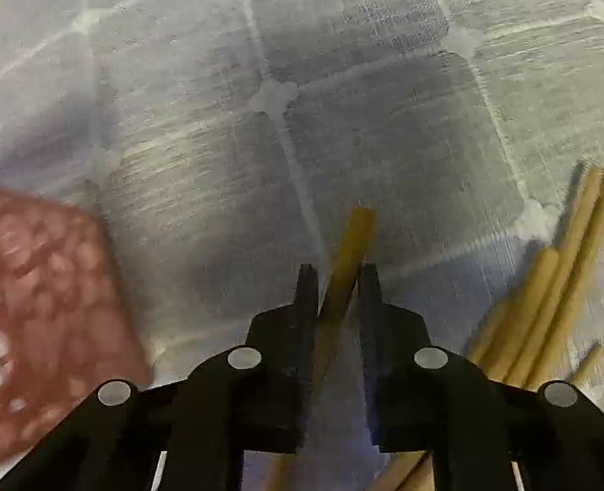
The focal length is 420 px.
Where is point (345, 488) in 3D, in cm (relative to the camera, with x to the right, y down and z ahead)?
(1.4, 9.6, 14.4)

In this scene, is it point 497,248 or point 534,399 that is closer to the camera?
point 534,399

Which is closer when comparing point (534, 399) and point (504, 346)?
point (534, 399)

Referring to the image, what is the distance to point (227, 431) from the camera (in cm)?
6.8

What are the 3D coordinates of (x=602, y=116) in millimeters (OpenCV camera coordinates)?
(122, -48, 133)

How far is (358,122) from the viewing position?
0.481 ft

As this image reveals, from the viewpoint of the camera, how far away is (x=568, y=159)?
5.35 inches

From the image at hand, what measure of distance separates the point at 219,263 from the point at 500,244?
0.101 meters

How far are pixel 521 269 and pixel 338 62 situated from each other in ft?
0.341

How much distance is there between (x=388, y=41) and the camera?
146 millimetres

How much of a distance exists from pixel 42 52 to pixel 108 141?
0.070 meters

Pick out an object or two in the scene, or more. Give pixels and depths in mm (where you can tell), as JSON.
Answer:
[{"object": "wooden chopstick", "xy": [352, 254]}, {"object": "grey checked tablecloth", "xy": [341, 1], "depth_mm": 148}]

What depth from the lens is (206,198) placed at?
15.3 cm

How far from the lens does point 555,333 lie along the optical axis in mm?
132

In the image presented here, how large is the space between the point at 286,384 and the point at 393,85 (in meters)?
0.114

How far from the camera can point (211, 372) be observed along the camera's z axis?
8.2cm

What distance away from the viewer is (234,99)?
0.500ft

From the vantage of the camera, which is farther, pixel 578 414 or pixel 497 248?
pixel 497 248
